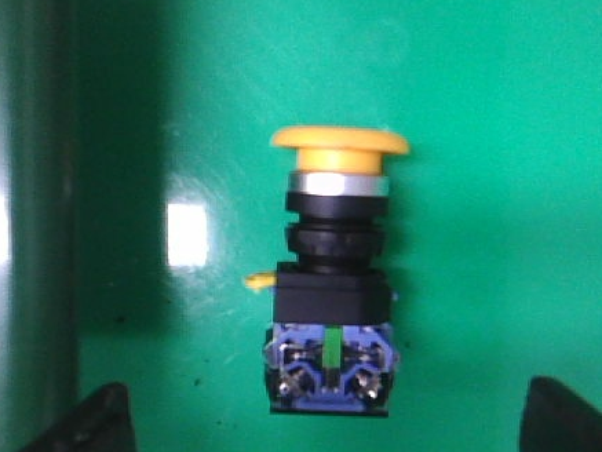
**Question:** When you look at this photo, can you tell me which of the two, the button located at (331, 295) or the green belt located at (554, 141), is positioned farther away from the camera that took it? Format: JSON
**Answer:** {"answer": "green belt"}

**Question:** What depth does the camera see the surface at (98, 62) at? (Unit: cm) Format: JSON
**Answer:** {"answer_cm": 21.4}

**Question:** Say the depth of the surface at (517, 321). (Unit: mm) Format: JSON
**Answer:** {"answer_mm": 220}

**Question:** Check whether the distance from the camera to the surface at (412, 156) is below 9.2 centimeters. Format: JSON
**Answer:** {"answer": false}

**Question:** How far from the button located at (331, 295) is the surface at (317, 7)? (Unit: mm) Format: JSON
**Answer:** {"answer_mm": 98}

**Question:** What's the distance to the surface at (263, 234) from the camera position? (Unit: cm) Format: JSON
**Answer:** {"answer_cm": 21.6}

